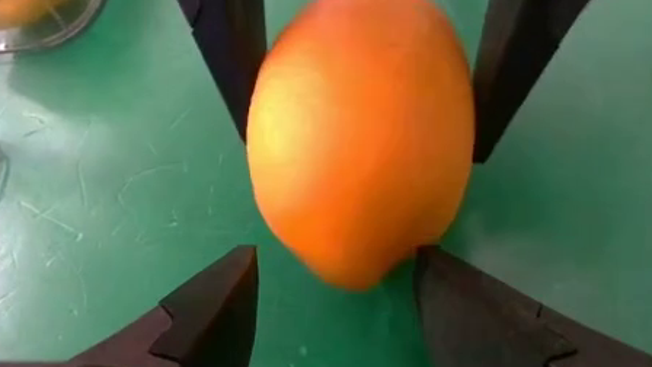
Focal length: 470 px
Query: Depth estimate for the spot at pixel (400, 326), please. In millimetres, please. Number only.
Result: 124
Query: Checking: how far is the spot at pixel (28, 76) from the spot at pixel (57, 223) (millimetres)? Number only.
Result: 89
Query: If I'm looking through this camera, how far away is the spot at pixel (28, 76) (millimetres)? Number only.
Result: 208
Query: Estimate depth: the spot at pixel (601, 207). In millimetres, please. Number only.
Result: 130
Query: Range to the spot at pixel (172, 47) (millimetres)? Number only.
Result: 199
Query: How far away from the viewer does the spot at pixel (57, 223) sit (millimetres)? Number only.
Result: 161
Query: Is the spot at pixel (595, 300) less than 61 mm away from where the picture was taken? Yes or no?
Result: No
